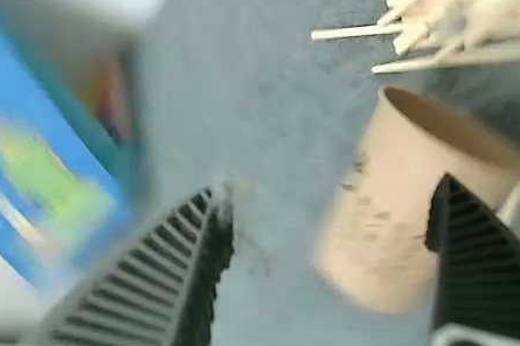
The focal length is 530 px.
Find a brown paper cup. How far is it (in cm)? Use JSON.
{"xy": [374, 256], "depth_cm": 23.2}
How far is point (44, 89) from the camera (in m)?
0.456
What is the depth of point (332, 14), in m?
0.367
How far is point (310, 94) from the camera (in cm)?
36.2
